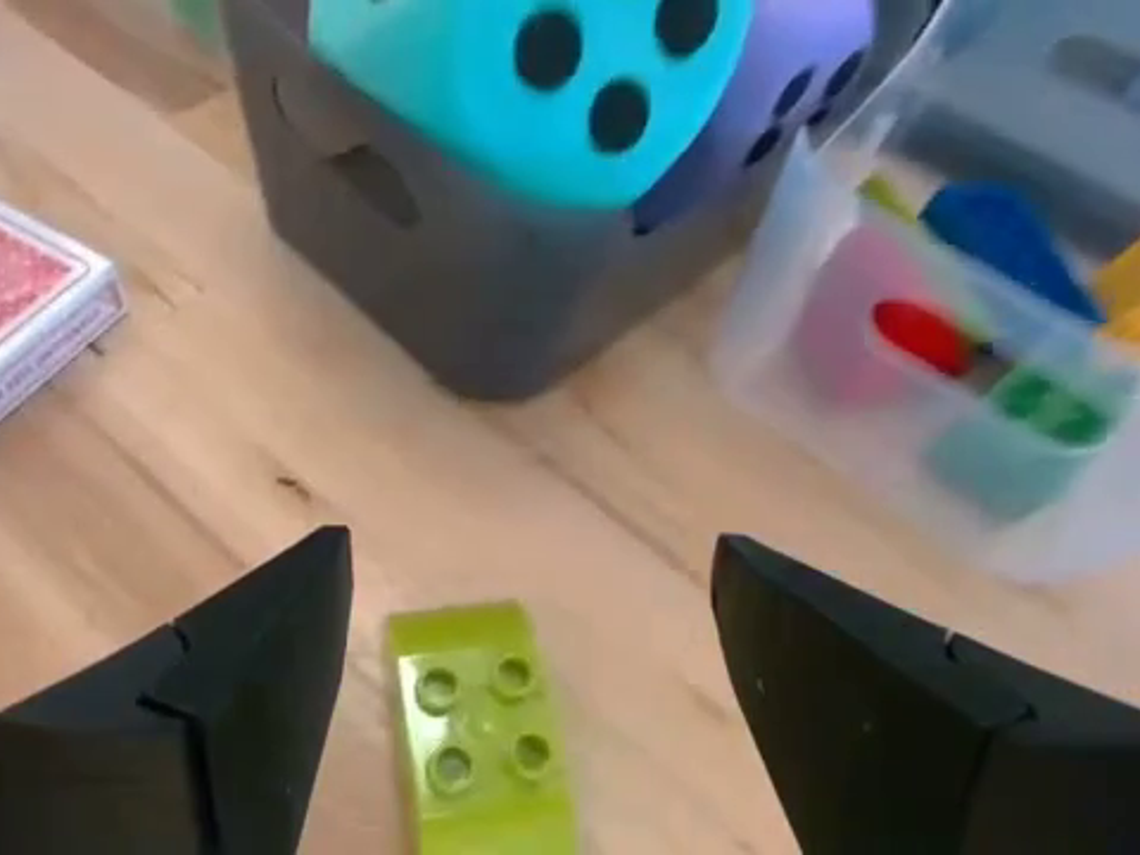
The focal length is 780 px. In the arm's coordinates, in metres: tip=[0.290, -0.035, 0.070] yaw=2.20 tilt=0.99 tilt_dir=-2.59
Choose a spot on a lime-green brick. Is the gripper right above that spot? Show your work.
Lime-green brick: at (471, 711)
Spot straight below the gripper: (475, 697)
Gap right in the image ~ 0.000 m
Gap up in the image ~ -0.002 m
Image right, in the arm's axes = (cos(yaw), sin(yaw)) = (cos(2.20), sin(2.20)) = (-0.589, 0.808)
Image up, in the arm's axes = (-sin(yaw), cos(yaw)) = (-0.808, -0.589)
Move = gap right * image right + gap up * image up = 0.000 * (-0.589, 0.808) + (-0.002) * (-0.808, -0.589) = (0.002, 0.001) m
Goal = tip + move = (0.290, -0.035) + (0.002, 0.001) = (0.292, -0.034) m
Length of the move = sqrt(0.002**2 + 0.001**2) = 0.002 m
Lined up (within 0.02 m)? 0.002 < 0.02, so yes
